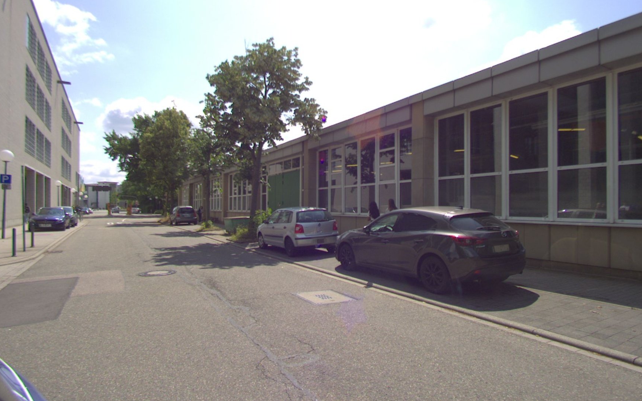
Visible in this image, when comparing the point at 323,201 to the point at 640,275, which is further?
the point at 323,201

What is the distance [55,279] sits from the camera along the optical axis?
760 cm

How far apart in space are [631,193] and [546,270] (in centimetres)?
245

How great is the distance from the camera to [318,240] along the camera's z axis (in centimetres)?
1096

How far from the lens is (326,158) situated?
17.2 meters

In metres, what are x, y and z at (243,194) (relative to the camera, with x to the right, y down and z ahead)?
(-6.91, -0.54, 32.98)

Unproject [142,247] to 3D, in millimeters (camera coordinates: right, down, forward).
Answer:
(-6753, 1709, 13851)

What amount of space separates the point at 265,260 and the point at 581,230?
7.76m

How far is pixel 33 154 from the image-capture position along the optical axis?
3435 cm

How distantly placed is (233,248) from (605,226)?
11.2m

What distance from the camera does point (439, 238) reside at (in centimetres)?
621

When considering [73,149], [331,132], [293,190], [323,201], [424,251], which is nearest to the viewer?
[424,251]

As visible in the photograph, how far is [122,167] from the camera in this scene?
224 ft

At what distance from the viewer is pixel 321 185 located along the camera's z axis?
18426 mm

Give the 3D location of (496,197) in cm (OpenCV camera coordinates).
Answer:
(517, -9, 1097)

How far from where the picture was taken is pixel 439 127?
11963 mm

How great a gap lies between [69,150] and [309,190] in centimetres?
6743

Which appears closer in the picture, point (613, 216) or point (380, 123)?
point (613, 216)

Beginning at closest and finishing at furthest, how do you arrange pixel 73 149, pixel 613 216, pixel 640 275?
pixel 640 275 → pixel 613 216 → pixel 73 149

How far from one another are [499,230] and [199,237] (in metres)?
16.1

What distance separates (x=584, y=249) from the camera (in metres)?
7.95

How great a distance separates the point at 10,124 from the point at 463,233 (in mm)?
32519

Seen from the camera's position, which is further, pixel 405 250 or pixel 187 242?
pixel 187 242
